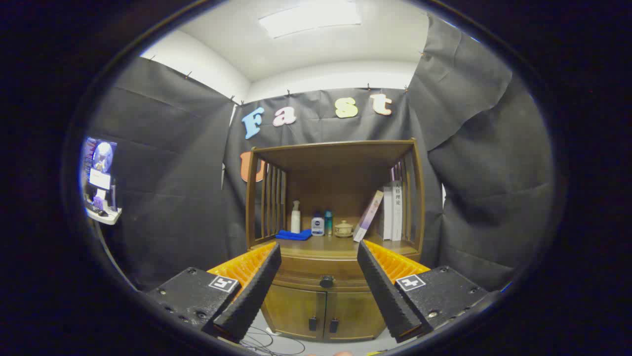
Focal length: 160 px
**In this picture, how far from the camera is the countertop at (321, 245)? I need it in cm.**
54.3

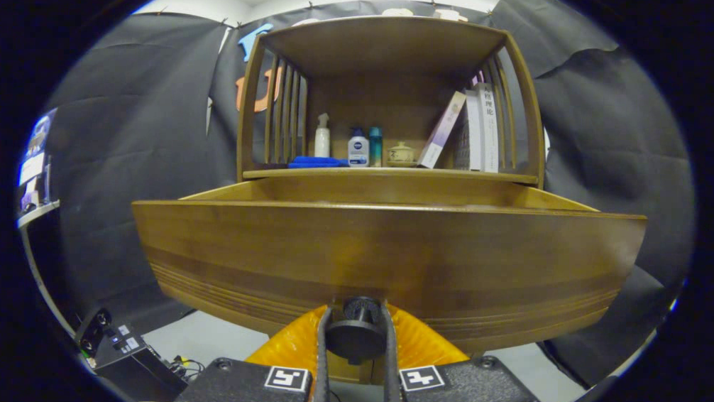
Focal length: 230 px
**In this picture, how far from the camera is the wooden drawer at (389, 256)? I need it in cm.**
12.7

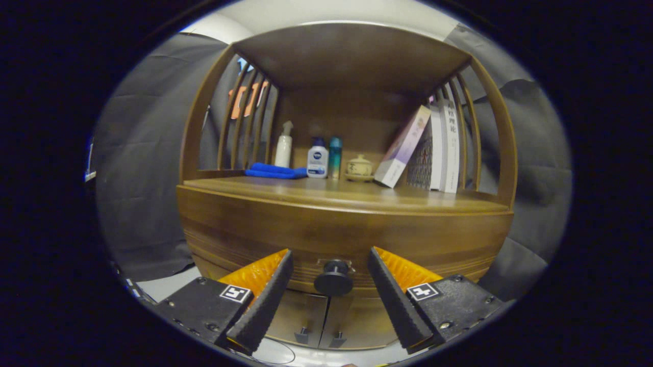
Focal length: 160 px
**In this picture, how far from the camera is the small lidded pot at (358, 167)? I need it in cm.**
41.8

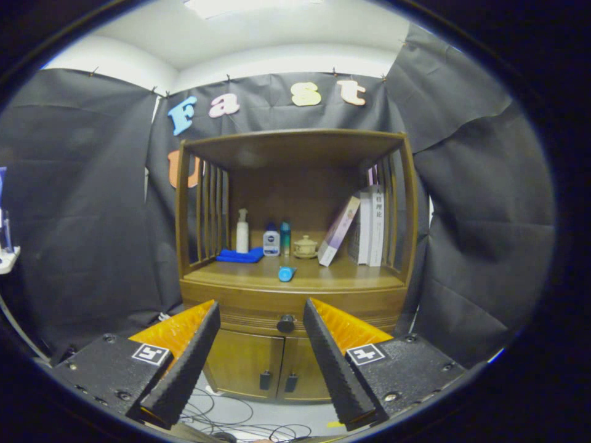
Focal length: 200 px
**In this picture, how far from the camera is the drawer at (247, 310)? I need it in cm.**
39.8

